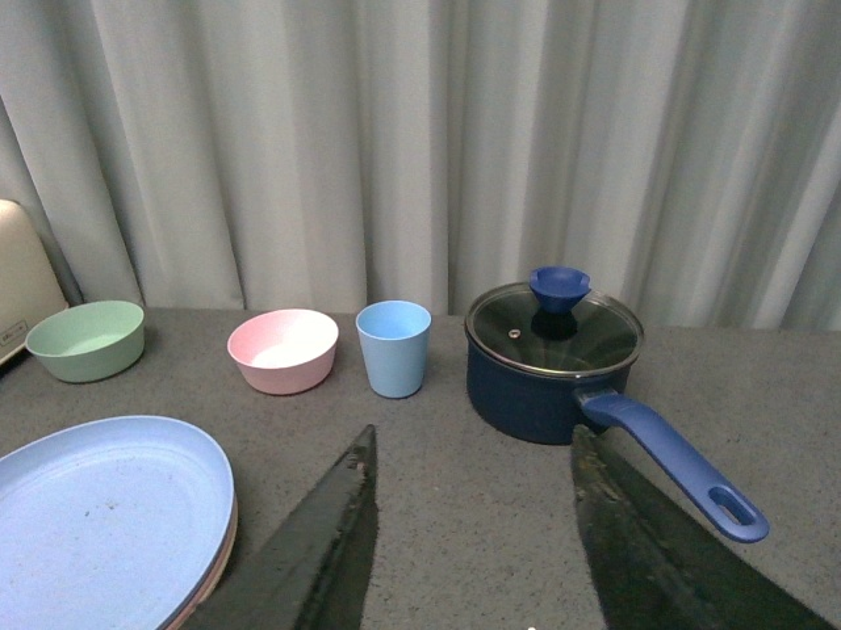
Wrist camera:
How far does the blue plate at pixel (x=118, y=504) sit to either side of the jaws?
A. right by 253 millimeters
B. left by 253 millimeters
B. left by 253 millimeters

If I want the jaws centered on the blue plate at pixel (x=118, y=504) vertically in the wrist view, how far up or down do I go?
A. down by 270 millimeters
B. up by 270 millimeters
A. down by 270 millimeters

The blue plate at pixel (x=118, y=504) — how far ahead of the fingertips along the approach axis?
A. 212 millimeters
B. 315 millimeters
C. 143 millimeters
A. 212 millimeters

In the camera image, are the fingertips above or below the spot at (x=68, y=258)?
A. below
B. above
A. below

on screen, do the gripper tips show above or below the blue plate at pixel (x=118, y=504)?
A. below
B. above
B. above

